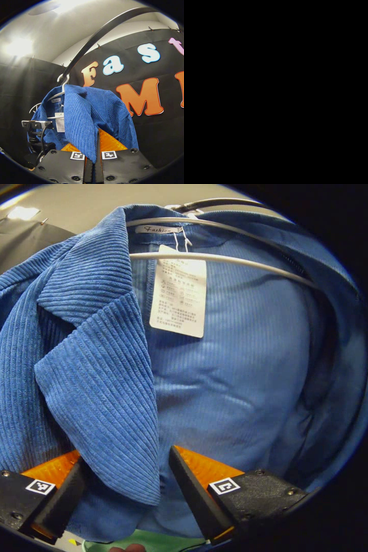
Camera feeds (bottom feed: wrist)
* **greater camera distance (pixel (81, 383), pixel (243, 329)):** pixel (243, 329)
* **sensor-to-pixel (73, 481) distance:** 6.0 cm
* **pixel (129, 431) z distance from camera:** 8.1 cm
* **pixel (11, 324) distance from viewpoint:** 5.2 cm
* **nearer the camera, pixel (113, 387) or pixel (219, 374):** pixel (113, 387)
